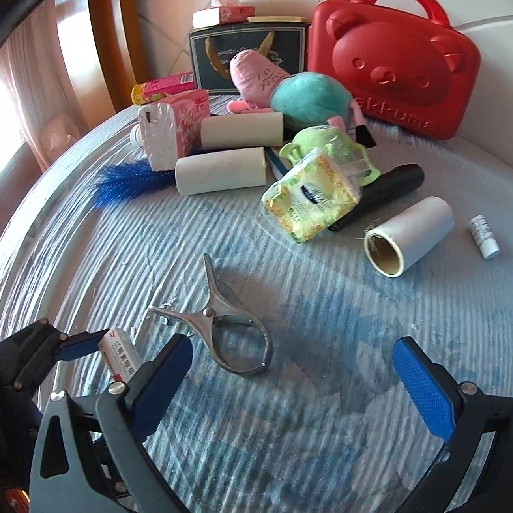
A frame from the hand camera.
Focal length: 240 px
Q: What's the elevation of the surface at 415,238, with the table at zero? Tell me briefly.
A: The surface at 415,238 is 4.1 centimetres above the table.
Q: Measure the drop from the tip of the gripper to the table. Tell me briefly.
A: The tool tip's height over the table is 6.0 centimetres.
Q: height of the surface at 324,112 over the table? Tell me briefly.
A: Measured up from the table, the surface at 324,112 is at 7.3 centimetres.
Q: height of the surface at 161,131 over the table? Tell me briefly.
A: Relative to the table, the height of the surface at 161,131 is 7.6 centimetres.
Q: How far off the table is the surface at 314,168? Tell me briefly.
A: Measured up from the table, the surface at 314,168 is at 6.8 centimetres.
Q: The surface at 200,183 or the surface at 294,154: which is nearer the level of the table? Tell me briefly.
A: The one that's lower is the surface at 200,183.
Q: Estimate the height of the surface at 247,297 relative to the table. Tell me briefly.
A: The surface at 247,297 is 0.0 centimetres above the table.
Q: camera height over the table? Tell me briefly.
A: The lens's height over the table is 19.0 centimetres.
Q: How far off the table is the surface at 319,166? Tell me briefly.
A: The surface at 319,166 is 7.0 centimetres above the table.
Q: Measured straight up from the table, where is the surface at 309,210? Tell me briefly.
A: The surface at 309,210 is 3.4 centimetres above the table.
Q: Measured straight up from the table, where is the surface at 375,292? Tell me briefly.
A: The surface at 375,292 is 0.0 centimetres above the table.
